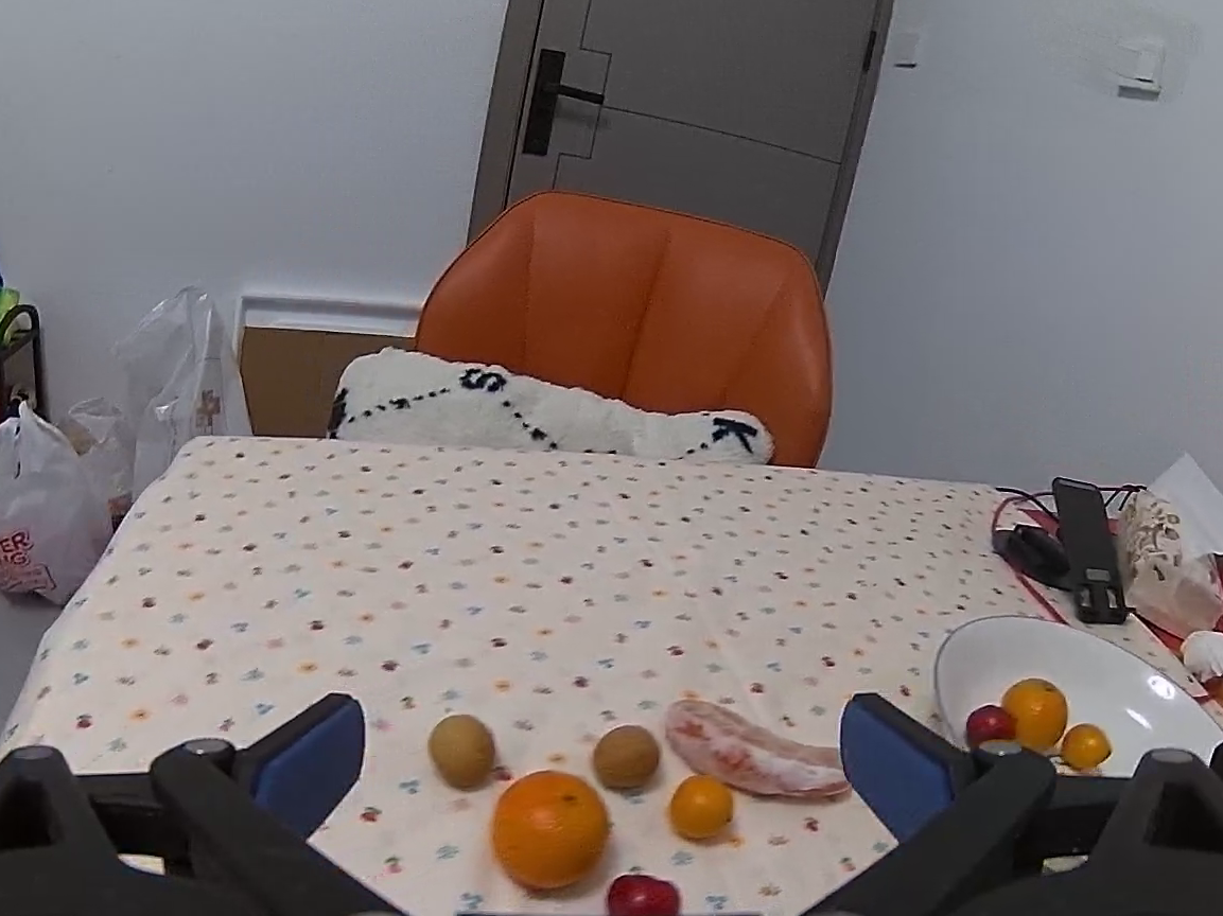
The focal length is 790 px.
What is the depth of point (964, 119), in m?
1.377
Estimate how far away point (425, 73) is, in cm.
146.4
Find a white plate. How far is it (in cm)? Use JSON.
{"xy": [1112, 689], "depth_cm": 39.6}
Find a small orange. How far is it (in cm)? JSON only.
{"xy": [552, 818], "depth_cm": 25.1}
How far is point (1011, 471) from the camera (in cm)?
130.2
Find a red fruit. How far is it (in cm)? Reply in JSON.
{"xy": [634, 895], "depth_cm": 24.2}
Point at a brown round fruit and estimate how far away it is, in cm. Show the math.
Location: (628, 757)
Edges: (593, 757), (660, 757)
Size in pixels = 660 - 593 = 67 px
Physical size ≈ 2.7 cm
Depth = focal length * physical size / size in pixels = 790 * 2.7 / 67 = 31.8 cm
